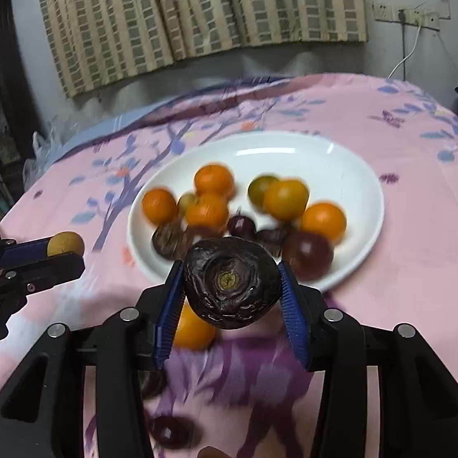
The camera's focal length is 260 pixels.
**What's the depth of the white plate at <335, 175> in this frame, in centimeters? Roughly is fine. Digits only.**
28

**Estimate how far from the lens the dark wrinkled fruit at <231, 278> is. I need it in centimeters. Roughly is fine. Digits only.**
11

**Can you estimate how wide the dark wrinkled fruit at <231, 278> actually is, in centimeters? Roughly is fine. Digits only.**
4

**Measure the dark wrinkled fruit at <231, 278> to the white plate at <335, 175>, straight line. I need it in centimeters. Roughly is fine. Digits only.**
22

